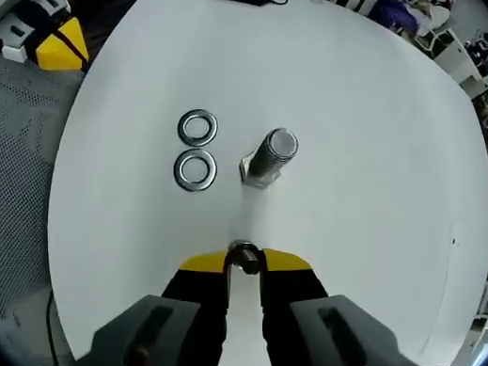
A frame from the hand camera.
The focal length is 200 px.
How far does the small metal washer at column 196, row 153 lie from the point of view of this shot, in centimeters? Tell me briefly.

From the lens, the small metal washer at column 196, row 153 is about 16.6cm away.

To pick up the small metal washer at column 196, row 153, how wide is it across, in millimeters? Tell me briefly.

The true width of the small metal washer at column 196, row 153 is 36mm.

